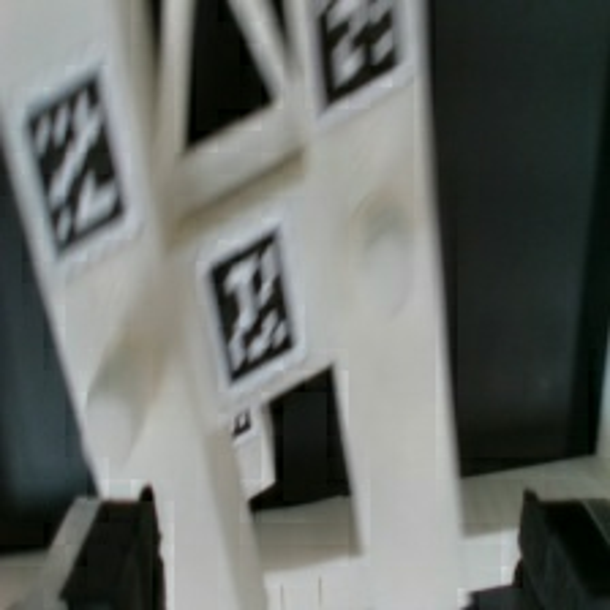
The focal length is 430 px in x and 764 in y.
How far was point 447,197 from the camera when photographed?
0.214 metres

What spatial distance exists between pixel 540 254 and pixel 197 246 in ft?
0.597

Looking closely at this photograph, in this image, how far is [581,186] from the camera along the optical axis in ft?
0.711

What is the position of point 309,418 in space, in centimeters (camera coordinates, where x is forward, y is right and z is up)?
(23.3, 0.0, -3.6)

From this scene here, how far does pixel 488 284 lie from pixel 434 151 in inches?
2.01

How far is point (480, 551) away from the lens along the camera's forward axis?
0.227 metres

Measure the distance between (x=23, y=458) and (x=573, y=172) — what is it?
0.295 metres

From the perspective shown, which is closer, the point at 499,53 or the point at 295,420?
the point at 499,53

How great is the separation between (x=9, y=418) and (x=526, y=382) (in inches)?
10.83

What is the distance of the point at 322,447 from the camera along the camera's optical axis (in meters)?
0.237

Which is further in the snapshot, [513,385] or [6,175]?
[513,385]

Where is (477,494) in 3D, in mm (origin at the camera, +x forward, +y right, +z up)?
(238, 93, -60)

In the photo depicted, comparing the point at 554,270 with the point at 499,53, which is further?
the point at 554,270

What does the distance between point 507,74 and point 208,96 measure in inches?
5.52

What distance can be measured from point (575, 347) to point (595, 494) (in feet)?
0.156

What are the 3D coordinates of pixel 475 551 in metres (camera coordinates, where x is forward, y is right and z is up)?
(0.227, 0.087, -0.074)

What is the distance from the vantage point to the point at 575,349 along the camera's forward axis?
234mm

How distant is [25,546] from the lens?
23.7cm

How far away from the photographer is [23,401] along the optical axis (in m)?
0.222

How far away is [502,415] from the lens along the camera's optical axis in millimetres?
240

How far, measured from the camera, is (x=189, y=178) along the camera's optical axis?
0.390 feet
